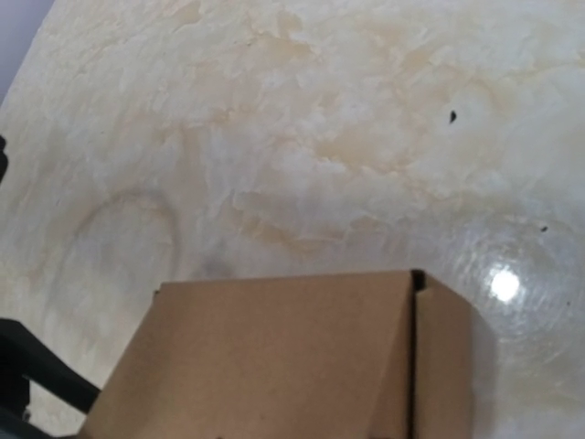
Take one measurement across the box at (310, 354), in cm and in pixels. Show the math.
Real size ≈ 12.9 cm
Endpoints: (123, 354), (470, 354)
Size in the image = 470 − 123 = 347 px
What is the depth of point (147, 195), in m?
0.307
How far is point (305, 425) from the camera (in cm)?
11.7
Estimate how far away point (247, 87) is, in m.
0.284
